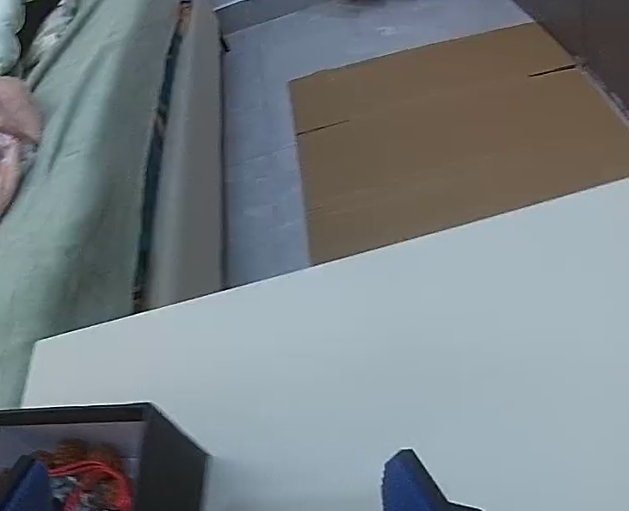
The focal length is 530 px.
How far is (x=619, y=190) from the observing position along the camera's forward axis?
10.45 inches

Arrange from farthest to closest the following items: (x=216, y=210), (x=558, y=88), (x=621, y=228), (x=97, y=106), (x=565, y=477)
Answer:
(x=558, y=88), (x=216, y=210), (x=97, y=106), (x=621, y=228), (x=565, y=477)

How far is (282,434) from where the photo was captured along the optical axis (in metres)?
0.236

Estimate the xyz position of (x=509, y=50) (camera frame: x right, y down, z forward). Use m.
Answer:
(0.487, -0.497, 1.155)

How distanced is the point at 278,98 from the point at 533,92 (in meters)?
0.615

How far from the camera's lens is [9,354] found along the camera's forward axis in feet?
1.087

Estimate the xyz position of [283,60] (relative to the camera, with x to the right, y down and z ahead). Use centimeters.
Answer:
(-7.0, -54.8, 141.8)

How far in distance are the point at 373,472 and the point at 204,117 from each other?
34.52 inches

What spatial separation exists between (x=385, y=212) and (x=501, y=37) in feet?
2.150

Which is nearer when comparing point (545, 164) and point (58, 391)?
point (58, 391)

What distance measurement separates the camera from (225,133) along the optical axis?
4.131 ft

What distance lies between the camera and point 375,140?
1073 millimetres

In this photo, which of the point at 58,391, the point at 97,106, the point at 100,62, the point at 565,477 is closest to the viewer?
the point at 565,477

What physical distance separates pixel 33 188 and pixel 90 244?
10.7cm

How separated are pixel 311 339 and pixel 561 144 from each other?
33.49 inches

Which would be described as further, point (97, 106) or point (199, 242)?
point (199, 242)

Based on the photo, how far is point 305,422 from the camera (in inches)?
9.33

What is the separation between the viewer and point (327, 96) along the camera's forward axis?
122.9 centimetres

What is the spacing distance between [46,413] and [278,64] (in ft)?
4.409

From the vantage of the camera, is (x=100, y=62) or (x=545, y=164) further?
(x=545, y=164)

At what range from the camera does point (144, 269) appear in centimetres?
58.0

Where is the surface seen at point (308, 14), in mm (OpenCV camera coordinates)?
(8, -775, 1581)

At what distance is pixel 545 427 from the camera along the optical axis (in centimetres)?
20.4
